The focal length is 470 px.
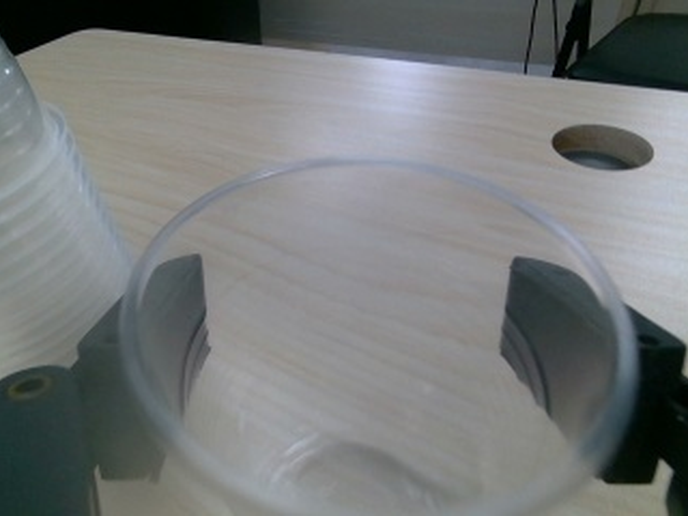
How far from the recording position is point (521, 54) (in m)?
1.35

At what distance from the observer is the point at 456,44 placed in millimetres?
1406

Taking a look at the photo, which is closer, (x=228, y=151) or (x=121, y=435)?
(x=121, y=435)

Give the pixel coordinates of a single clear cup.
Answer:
[375,345]

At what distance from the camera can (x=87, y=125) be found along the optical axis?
1.083ft

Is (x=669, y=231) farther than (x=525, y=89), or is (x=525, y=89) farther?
(x=525, y=89)

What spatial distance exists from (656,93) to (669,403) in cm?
31.2

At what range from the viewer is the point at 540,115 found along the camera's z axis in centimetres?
29.8

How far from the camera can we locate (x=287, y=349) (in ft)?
0.54

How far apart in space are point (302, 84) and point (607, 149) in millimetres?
212

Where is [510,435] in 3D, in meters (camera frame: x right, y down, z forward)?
(0.044, 0.048, 0.128)

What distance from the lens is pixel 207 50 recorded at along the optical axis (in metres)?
0.43

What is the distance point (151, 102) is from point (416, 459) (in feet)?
1.07

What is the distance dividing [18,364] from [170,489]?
0.06 metres

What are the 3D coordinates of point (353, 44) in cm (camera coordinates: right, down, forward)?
(3.0, -71.2, 155.6)

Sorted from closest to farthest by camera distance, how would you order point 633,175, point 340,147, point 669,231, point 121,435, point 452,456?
point 121,435 < point 452,456 < point 669,231 < point 633,175 < point 340,147

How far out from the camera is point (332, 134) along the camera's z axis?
0.30m

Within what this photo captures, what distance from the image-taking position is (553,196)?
23.7cm
